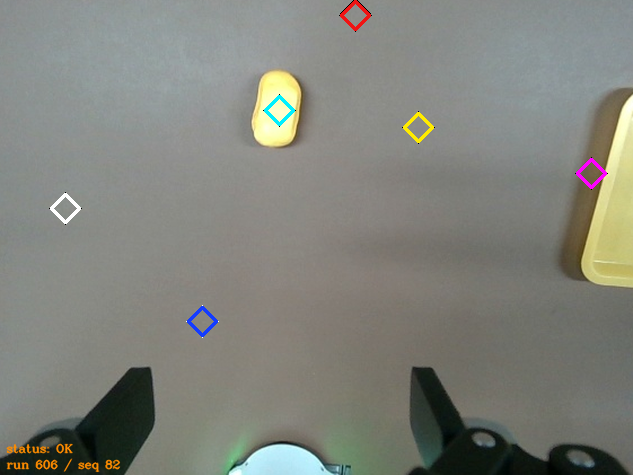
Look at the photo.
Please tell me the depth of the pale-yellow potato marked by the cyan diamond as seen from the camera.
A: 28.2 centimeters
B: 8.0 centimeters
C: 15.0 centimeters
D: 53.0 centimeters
D
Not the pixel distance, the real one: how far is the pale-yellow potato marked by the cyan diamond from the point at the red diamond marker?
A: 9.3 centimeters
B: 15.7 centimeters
B
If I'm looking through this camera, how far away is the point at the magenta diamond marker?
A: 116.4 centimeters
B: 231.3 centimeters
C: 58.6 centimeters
C
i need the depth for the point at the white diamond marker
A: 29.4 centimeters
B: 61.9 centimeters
B
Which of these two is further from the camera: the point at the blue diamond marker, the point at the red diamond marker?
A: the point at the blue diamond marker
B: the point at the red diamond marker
A
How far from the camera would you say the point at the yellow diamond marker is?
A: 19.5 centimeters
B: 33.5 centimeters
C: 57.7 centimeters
C
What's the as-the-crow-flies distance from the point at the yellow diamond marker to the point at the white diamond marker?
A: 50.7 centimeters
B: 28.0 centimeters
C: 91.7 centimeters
A
